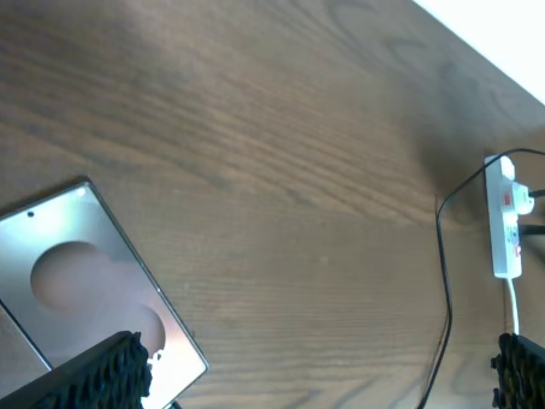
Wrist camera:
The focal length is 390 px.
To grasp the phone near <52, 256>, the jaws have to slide left.
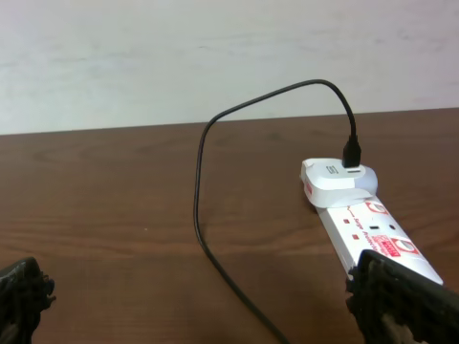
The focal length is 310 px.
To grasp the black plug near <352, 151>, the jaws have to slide right.
